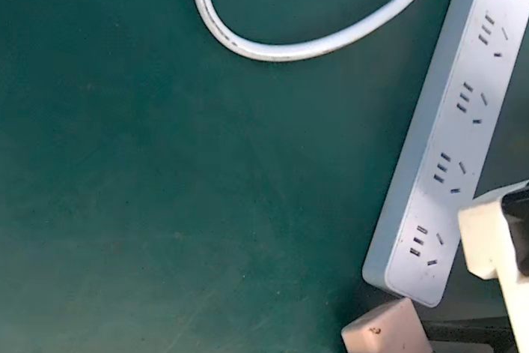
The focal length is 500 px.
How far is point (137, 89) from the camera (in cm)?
22.9
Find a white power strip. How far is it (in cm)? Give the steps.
Position in the image: (472, 64)
Edges: (421, 90), (497, 115)
Apparent size = √((497 − 421)² + (115 − 90)²) = 80 px
Real size ≈ 4.8 cm
Depth = focal length × real size / apparent size = 500 × 4.8 / 80 = 30.0 cm
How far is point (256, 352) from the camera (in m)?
0.264
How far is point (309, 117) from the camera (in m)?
0.269
